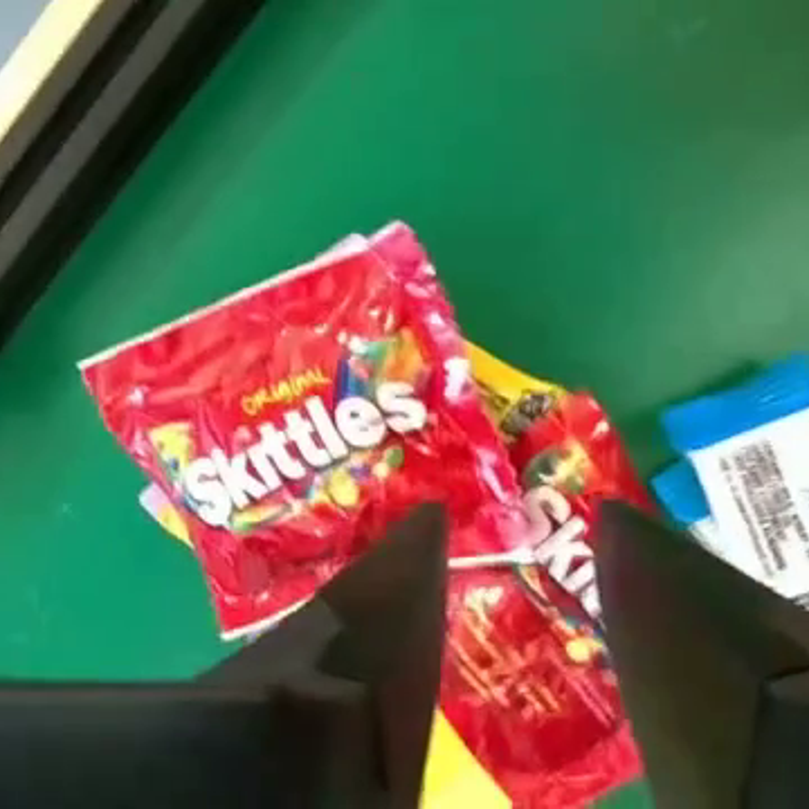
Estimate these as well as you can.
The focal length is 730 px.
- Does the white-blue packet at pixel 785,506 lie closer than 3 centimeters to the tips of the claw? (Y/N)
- N
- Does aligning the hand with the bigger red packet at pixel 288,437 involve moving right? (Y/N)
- N
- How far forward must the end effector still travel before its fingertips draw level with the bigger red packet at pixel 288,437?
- 4.4 centimeters
